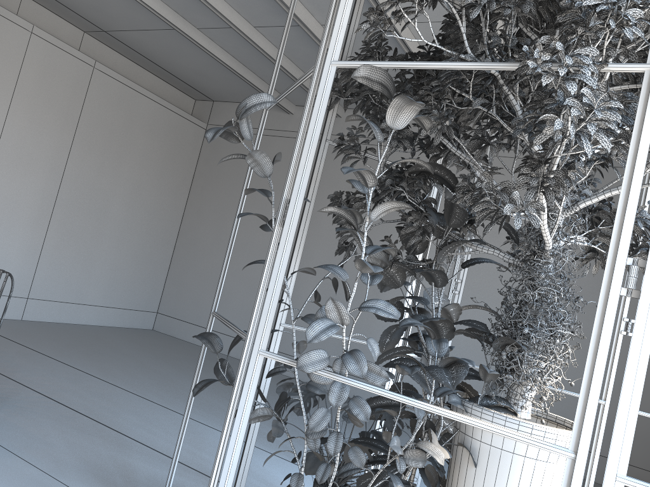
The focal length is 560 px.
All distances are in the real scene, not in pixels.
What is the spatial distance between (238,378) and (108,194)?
7.47 metres

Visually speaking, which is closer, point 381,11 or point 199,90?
point 381,11

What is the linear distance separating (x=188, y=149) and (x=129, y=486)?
7535 mm

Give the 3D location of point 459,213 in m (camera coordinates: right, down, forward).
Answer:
(0.63, -0.14, 2.65)

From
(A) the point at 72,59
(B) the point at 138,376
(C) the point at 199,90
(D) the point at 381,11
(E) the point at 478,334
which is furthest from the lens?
(C) the point at 199,90

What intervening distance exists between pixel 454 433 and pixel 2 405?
3.49m

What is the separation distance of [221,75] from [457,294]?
6224mm

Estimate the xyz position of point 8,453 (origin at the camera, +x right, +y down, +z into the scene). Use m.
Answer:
(-1.91, 1.27, 3.40)

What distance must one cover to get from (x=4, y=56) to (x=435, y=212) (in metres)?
6.58

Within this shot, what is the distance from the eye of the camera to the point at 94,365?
245 inches

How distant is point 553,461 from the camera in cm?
225

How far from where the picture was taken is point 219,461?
2.06 meters

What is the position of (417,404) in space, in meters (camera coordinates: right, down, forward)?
(0.29, 0.50, 1.74)

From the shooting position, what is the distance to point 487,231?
77.2 inches

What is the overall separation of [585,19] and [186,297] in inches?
352

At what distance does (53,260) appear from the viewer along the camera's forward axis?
817 centimetres

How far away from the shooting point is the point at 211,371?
754cm

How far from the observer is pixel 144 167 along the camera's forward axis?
9304mm

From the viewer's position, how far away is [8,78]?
23.6ft

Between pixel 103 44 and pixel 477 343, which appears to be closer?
pixel 477 343

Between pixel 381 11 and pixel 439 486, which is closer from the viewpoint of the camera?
pixel 381 11

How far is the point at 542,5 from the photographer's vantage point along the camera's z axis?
2.47 meters

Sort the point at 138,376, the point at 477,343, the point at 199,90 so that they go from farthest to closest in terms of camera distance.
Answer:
the point at 199,90 > the point at 477,343 > the point at 138,376
